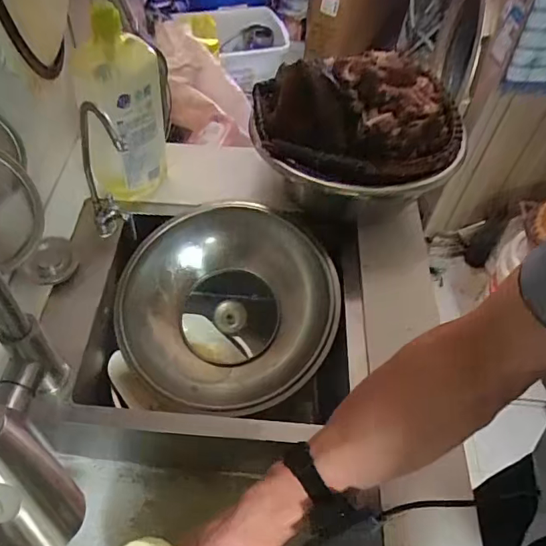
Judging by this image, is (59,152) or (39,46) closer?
(39,46)

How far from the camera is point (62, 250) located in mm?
669

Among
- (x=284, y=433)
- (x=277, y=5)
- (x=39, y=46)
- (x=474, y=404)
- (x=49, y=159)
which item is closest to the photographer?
(x=474, y=404)

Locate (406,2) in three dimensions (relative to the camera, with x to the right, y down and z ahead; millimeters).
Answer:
(618, -1271, 2605)

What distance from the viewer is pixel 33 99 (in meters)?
0.638

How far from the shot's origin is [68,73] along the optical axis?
645mm

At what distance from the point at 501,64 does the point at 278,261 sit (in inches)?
40.23

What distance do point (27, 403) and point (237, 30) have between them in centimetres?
185.7

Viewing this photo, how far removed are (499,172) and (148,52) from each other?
3.948 feet

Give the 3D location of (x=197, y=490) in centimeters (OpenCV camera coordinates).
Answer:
(-10.4, 29.8, 60.8)

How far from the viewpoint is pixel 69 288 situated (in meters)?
0.662

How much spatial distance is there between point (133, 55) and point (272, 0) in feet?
6.008

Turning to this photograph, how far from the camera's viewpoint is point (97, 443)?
60.4cm

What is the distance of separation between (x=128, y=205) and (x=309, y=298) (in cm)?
32.8

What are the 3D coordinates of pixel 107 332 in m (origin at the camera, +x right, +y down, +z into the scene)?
(-0.252, 0.092, 0.694)

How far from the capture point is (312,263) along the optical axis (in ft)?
2.290

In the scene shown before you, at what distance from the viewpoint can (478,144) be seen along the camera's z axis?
1.476 meters

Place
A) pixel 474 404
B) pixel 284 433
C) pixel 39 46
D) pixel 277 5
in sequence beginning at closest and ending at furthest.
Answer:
pixel 474 404
pixel 284 433
pixel 39 46
pixel 277 5

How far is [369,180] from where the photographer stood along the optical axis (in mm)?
671

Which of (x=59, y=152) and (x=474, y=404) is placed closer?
(x=474, y=404)

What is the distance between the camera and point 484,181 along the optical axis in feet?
5.120

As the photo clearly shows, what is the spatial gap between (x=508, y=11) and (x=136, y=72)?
1146 millimetres

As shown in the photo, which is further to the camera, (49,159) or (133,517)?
(49,159)
